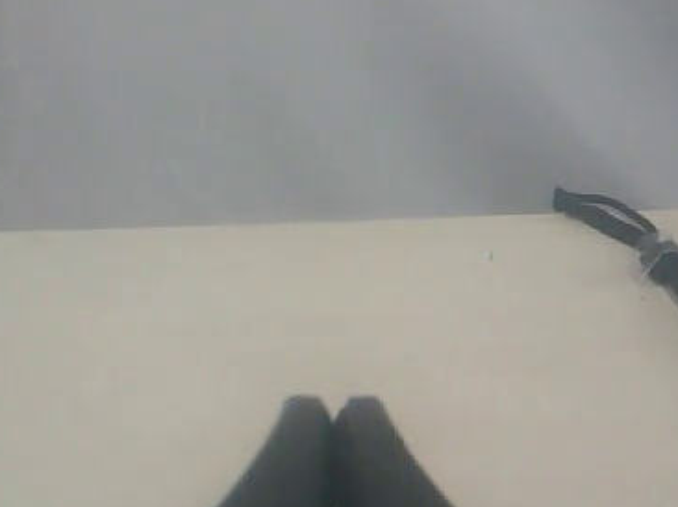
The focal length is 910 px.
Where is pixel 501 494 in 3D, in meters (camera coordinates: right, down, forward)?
(0.073, 0.109, 0.414)

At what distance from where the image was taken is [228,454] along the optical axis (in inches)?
18.09

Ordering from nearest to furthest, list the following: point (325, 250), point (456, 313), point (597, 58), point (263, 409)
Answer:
point (263, 409) → point (456, 313) → point (325, 250) → point (597, 58)

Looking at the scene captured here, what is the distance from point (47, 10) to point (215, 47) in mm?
182

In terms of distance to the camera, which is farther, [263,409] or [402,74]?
[402,74]

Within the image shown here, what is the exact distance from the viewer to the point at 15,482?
0.456 metres

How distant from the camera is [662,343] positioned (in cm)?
54.6

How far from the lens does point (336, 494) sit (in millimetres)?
93

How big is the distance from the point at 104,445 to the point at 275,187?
0.581 meters

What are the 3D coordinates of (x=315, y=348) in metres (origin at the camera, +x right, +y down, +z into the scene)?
(-0.014, 0.057, 0.544)

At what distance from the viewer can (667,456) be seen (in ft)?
1.439

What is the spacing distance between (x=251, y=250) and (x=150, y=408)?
0.200 meters

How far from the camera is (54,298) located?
2.052ft

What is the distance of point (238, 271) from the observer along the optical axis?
0.648 meters

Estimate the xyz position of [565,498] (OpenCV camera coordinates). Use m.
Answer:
(0.101, 0.109, 0.408)

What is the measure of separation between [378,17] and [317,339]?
48.6 centimetres

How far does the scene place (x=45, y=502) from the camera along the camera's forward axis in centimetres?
44.0

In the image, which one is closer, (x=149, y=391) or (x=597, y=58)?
(x=149, y=391)

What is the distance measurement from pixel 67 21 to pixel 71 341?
0.507m

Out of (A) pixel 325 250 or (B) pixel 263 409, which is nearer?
(B) pixel 263 409

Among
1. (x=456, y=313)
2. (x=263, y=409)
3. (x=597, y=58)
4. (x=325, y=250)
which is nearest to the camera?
(x=263, y=409)

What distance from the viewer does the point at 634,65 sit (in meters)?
0.946

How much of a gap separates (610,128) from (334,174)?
30.3 centimetres
